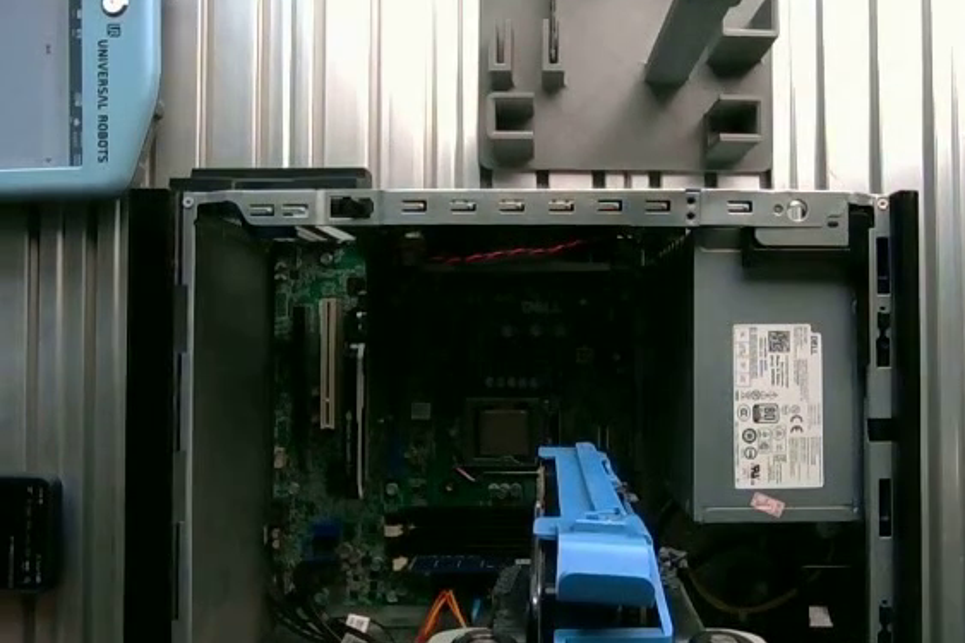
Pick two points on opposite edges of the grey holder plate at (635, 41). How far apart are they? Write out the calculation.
Real size ≈ 19.3 cm
Endpoints: (482, 41), (772, 41)
Size in the image = 772 − 482 = 290 px
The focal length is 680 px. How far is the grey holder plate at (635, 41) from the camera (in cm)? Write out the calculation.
Depth = focal length × real size / size in the image = 680 × 19.3 / 290 = 45.3 cm
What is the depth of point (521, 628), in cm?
12.7
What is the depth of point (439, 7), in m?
0.48
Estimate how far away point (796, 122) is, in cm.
48.3
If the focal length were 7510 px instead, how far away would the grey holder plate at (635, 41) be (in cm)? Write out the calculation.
Depth = focal length × real size / size in the image = 7510 × 19.3 / 290 = 499.8 cm
